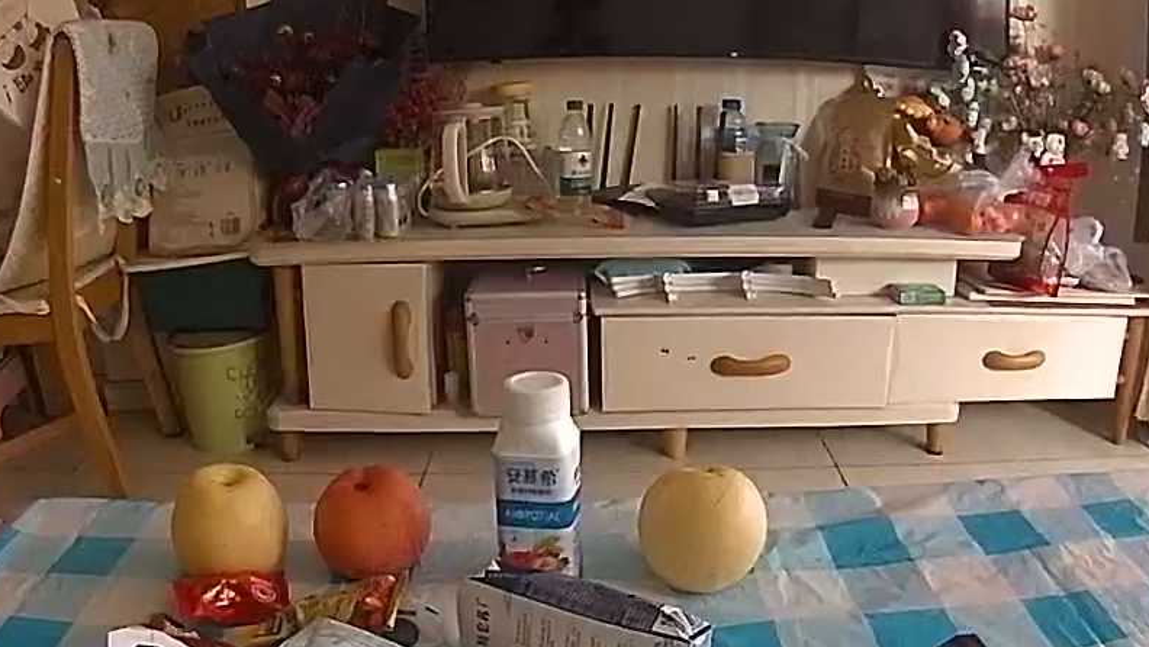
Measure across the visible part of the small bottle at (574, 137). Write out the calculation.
Physical span ≈ 19.2 cm
Edges: (574, 100), (574, 195)
Span in pixels = 195 - 100 = 95 px
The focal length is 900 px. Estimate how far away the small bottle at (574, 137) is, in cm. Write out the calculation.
Distance = focal length · physical span / span in pixels = 900 · 19.2 / 95 = 181.9 cm
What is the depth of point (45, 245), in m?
1.376
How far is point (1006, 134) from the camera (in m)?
1.645
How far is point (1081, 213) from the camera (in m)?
1.611
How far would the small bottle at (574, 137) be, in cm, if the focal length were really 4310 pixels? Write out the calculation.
Distance = focal length · physical span / span in pixels = 4310 · 19.2 / 95 = 871.1 cm
